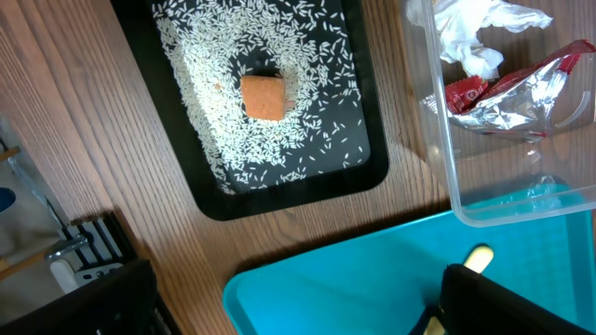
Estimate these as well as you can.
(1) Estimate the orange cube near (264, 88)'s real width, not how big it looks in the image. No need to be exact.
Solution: The orange cube near (264, 88) has a width of 4 cm.
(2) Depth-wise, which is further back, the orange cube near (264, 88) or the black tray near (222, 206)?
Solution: Of the orange cube near (264, 88) and the black tray near (222, 206), the camera is farther from the black tray.
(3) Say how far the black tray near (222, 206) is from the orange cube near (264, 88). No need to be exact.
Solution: The direct distance between the black tray near (222, 206) and the orange cube near (264, 88) works out to 13 cm.
